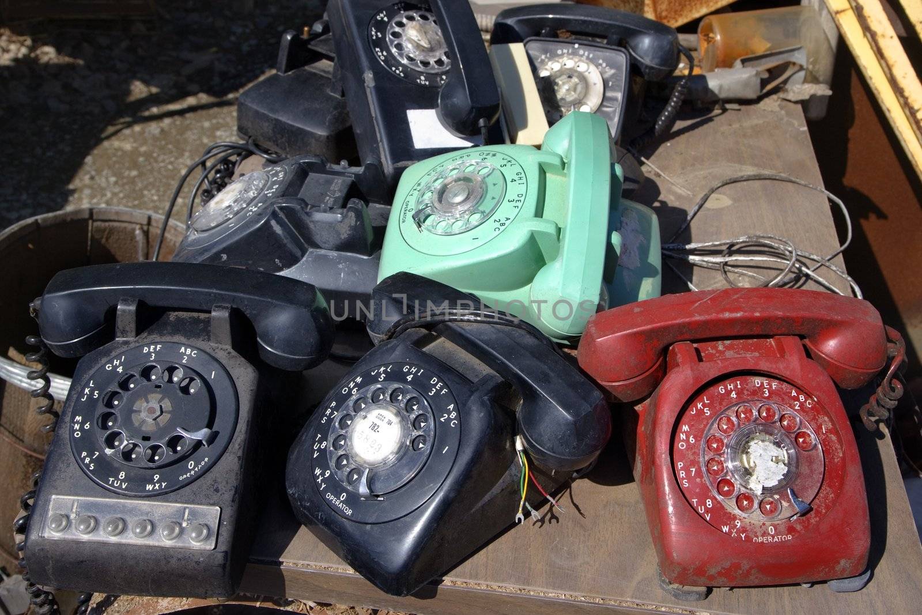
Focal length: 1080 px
In this image, is the red rotary telephone at (744, 431) over 1.1 metres away from the camera?
(1) Yes (2) No
Answer: 2
What depth would a depth sensor at the camera report for the red rotary dial at (754, 456)?
(1) 0.337 metres (2) 0.703 metres
Answer: 2
Camera-to-plastic container range?
(1) 2.585 metres (2) 0.537 metres (3) 1.179 metres
Answer: 3
Find the distance between the black rotary dial at (152, 418) and the camera.
(1) 0.524 metres (2) 0.737 metres
Answer: 2
Give the depth of the spot at (153, 282) relative to the camera.
(1) 0.079 metres (2) 0.169 metres (3) 0.764 metres (4) 0.359 metres
Answer: 3
